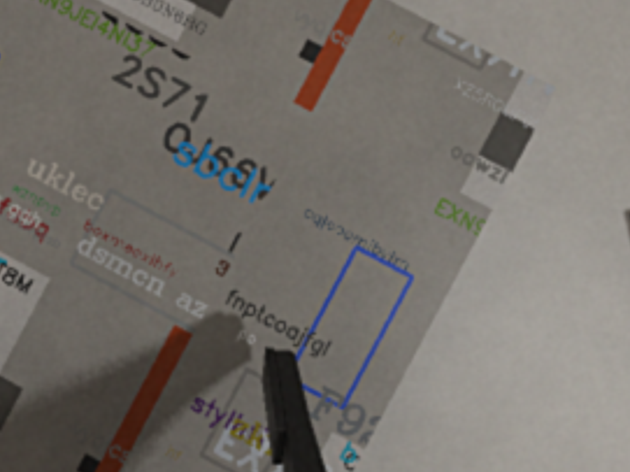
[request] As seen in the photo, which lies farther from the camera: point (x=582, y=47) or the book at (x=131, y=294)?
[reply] Point (x=582, y=47).
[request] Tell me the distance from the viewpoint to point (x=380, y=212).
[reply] Approximately 177 mm.
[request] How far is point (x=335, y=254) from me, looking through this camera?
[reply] Approximately 176 mm.
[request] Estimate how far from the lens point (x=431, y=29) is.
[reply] Approximately 175 mm.
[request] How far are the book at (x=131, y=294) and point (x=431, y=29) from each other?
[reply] Approximately 93 mm.
